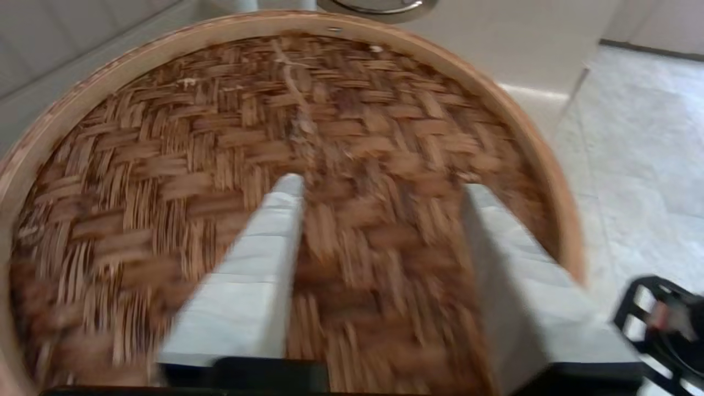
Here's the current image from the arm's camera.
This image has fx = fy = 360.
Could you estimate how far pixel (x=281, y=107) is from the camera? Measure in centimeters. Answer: Depth: 20 cm.
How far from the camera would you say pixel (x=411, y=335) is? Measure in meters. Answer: Somewhere near 0.14 m.
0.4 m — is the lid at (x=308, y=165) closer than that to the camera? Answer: Yes.
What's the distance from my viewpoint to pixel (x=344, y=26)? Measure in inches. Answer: The camera is 10 in from pixel (x=344, y=26).
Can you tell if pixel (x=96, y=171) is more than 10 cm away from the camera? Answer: Yes.
